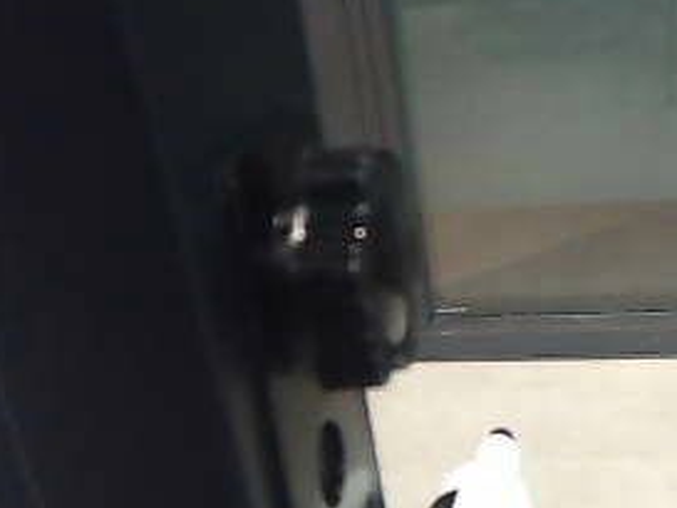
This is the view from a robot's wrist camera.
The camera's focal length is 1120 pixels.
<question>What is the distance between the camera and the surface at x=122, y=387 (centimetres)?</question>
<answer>About 9.4 centimetres from the camera.</answer>
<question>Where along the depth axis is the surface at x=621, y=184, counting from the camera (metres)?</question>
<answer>Its depth is about 1.659 metres.</answer>
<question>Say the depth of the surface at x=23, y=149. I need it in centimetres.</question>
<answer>Looks like 8.7 centimetres.</answer>
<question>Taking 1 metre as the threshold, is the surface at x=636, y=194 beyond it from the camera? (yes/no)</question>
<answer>yes</answer>
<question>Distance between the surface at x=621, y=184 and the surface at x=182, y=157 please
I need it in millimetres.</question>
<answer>roughly 1633 millimetres</answer>
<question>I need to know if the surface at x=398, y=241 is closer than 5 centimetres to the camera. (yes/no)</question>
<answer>no</answer>
